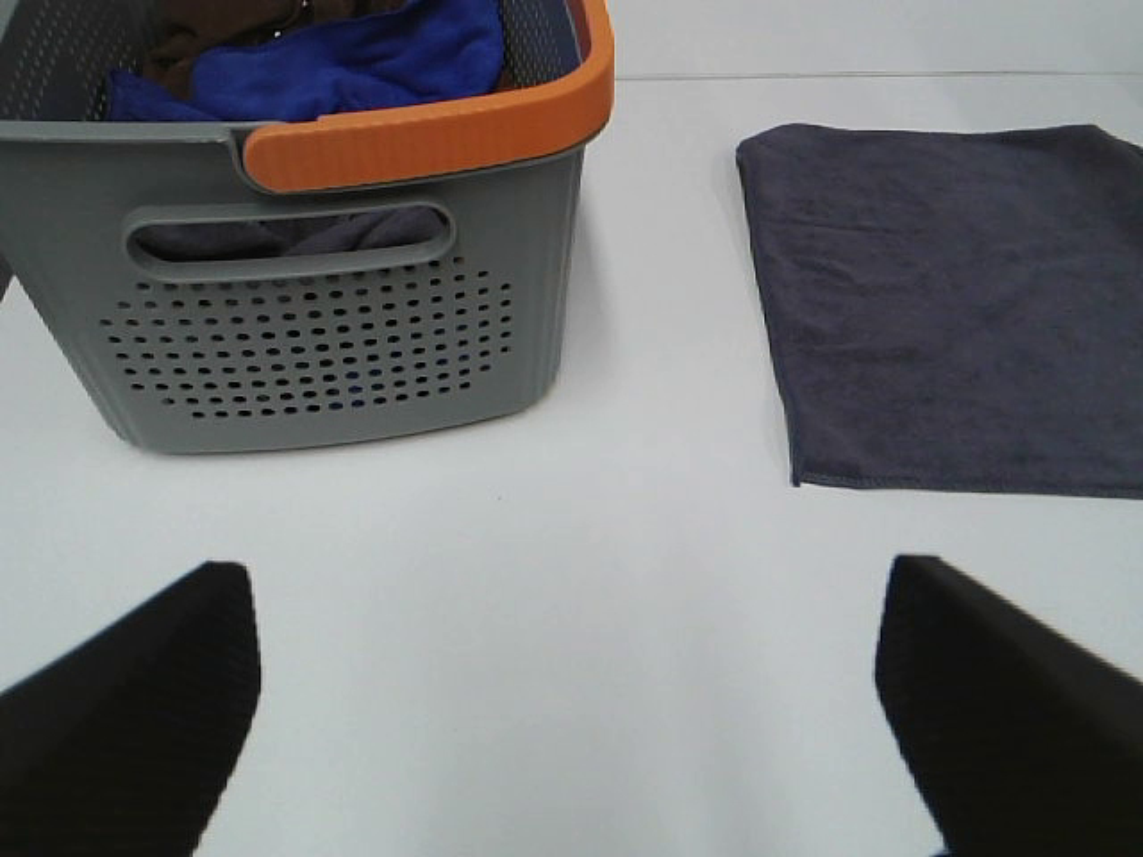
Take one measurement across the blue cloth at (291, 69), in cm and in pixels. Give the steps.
True size ≈ 23.5 cm
Edges: (110, 96), (502, 39)
Size in pixels = sqrt((502 - 110)^2 + (96 - 39)^2) = 396 px
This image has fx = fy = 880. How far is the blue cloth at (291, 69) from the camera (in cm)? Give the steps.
Distance from the camera = focal length * true size / size in pixels = 880 * 23.5 / 396 = 52.2 cm
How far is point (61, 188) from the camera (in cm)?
30.9
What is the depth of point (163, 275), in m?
0.34
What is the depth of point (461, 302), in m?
0.39
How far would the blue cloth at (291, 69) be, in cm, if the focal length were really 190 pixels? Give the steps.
Distance from the camera = focal length * true size / size in pixels = 190 * 23.5 / 396 = 11.3 cm
